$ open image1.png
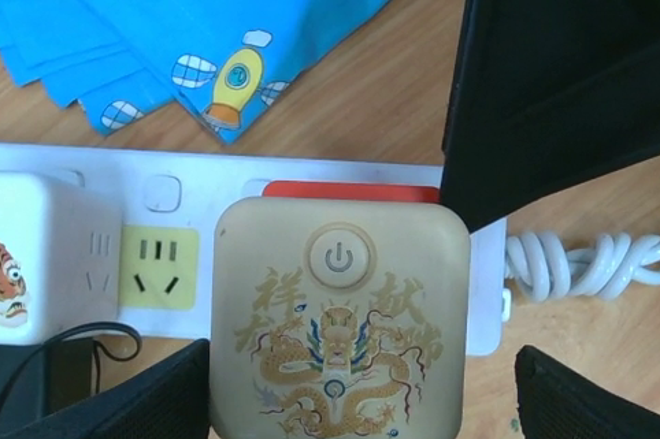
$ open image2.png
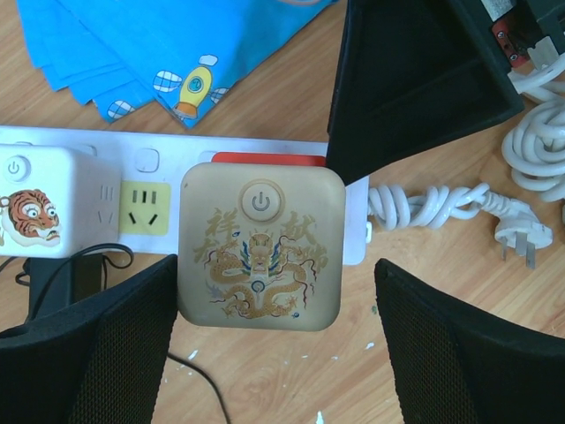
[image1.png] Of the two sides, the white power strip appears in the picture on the left.
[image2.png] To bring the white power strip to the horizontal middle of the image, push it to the right.
